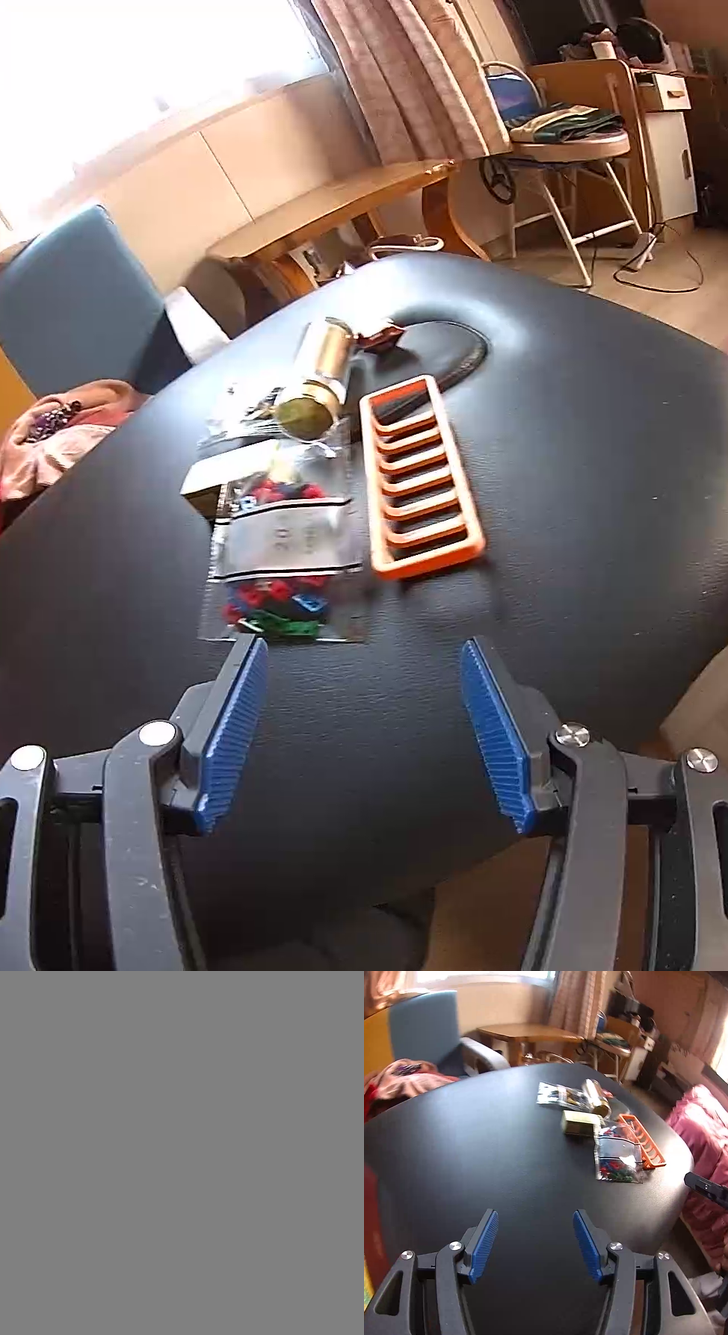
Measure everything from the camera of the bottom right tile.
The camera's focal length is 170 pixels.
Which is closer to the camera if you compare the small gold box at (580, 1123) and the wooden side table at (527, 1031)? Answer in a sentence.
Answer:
Between the small gold box at (580, 1123) and the wooden side table at (527, 1031), the one that comes first in depth is the small gold box.
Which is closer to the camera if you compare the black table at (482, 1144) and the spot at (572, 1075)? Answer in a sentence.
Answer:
Between the black table at (482, 1144) and the spot at (572, 1075), the one that comes first in depth is the black table at (482, 1144).
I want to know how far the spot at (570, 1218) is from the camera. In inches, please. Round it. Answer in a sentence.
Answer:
Looking through the camera, the spot at (570, 1218) is about 8 inches away.
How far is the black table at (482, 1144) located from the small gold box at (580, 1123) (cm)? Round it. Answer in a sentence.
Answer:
Taking depth into account, the black table at (482, 1144) and the small gold box at (580, 1123) are 17 centimetres apart.
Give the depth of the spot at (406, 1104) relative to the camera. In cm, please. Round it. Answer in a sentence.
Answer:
The depth of the spot at (406, 1104) is 31 centimetres.
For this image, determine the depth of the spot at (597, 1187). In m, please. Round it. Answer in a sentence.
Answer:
In camera coordinates, the spot at (597, 1187) has a depth of 0.24 metres.
